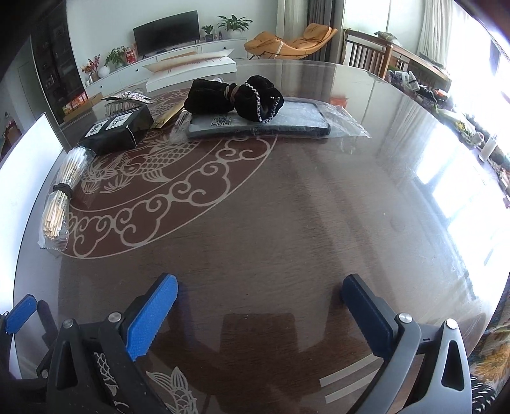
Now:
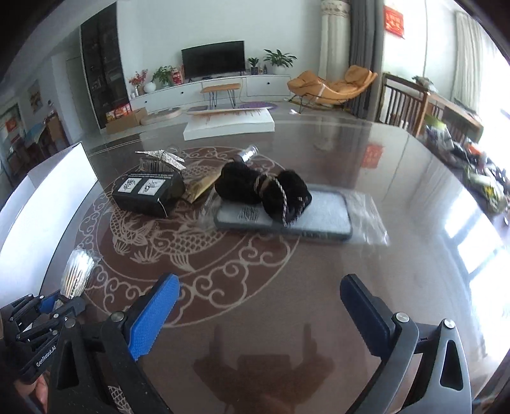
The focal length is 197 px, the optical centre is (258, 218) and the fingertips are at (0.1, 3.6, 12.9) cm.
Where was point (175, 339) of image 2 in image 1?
[152, 255]
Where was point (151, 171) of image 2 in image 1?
[117, 112]
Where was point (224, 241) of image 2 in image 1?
[198, 149]
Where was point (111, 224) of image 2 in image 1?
[78, 173]
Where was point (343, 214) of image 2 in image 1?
[316, 115]
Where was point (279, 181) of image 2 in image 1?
[249, 84]
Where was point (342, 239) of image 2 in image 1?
[320, 134]
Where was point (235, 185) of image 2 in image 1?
[205, 97]
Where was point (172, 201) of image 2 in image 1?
[140, 132]
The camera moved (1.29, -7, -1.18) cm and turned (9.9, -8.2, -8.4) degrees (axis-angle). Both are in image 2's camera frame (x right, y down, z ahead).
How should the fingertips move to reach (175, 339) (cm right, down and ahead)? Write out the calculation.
In image 1: (152, 255)
Lens distortion: too large to triangulate
Depth by eye ≈ 14.1 cm
Right of the camera ≈ -7.5 cm
Down from the camera ≈ 10.9 cm
Offset = (right, down, depth) − fingertips = (-7.5, 10.9, 14.1) − (0.1, 3.6, 12.9) = (-7.6, 7.3, 1.2) cm
Would closing now pinch that exact spot? no
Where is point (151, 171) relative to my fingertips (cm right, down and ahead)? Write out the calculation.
In image 1: (117, 112)
Lens distortion: too large to triangulate
Depth by eye ≈ 26.8 cm
Right of the camera ≈ -16.7 cm
Down from the camera ≈ -7.3 cm
Offset = (right, down, depth) − fingertips = (-16.7, -7.3, 26.8) − (0.1, 3.6, 12.9) = (-16.8, -10.9, 13.9) cm
Would closing now pinch that exact spot? no
